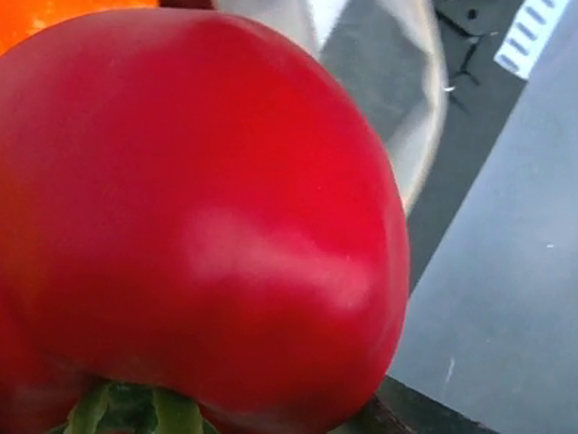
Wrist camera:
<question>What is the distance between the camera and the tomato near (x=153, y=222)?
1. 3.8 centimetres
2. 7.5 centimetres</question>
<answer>2</answer>
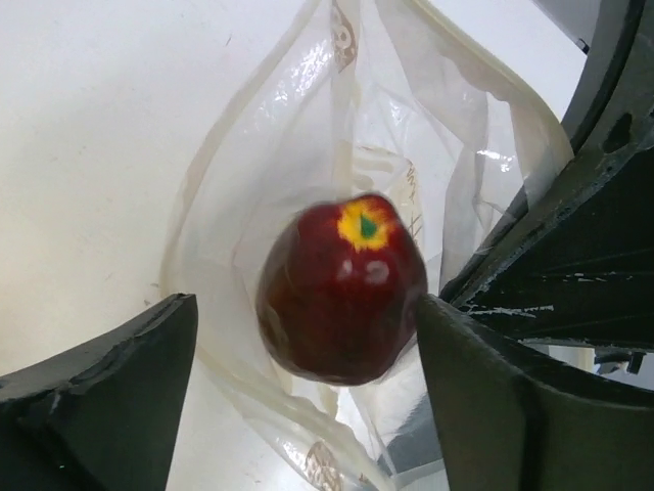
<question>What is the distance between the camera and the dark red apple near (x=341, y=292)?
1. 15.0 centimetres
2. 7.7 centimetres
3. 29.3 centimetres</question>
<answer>1</answer>
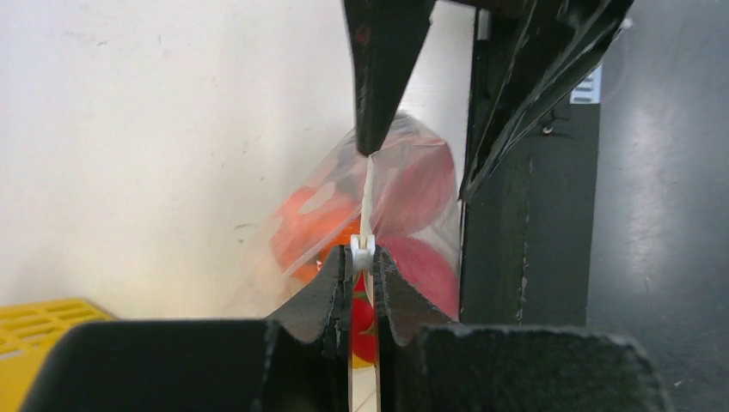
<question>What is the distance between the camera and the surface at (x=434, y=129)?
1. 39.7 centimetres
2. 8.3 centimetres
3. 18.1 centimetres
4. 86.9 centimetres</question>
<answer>1</answer>
